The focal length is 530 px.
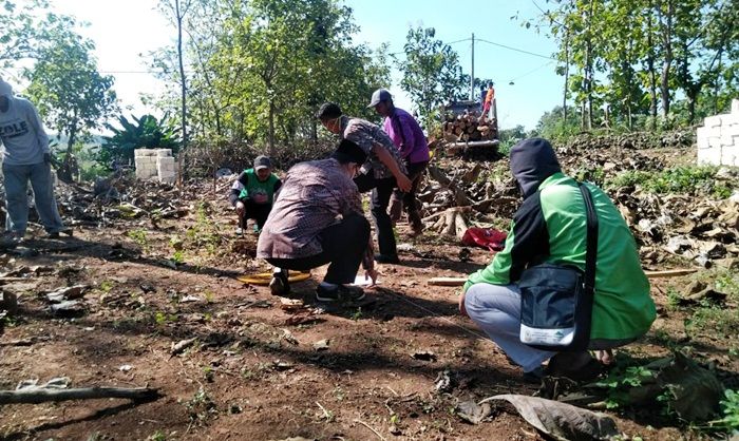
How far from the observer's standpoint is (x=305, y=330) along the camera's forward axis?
3559 millimetres

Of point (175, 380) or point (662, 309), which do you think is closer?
point (175, 380)

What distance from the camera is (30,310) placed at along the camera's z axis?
3748 millimetres

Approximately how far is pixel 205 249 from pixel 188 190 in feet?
21.0

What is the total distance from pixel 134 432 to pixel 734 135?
412 inches

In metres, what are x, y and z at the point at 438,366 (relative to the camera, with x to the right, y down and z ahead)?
(0.39, 0.83, 3.02)

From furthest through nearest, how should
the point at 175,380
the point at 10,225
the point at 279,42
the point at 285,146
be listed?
1. the point at 285,146
2. the point at 279,42
3. the point at 10,225
4. the point at 175,380

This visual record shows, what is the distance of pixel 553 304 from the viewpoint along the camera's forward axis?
240 cm

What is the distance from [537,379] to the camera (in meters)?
2.79

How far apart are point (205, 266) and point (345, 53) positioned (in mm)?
15470

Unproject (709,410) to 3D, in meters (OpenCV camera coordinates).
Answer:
(1.45, 0.81, 2.27)

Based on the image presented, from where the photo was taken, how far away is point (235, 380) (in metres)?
2.80

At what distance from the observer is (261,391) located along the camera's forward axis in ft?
8.82

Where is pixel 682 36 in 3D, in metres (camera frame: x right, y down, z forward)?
(11.13, -6.55, 18.98)

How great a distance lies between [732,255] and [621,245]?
3.76 metres

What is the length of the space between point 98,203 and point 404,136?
5910 millimetres

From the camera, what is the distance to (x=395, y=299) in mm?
4266

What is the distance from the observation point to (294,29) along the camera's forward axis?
14.6 meters

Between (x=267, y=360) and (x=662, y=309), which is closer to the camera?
(x=267, y=360)

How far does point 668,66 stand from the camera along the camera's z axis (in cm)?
1692

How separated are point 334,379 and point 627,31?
1867 centimetres

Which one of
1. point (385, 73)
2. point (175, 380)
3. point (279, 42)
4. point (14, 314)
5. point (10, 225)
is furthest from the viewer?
point (385, 73)

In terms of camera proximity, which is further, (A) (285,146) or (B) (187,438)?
(A) (285,146)
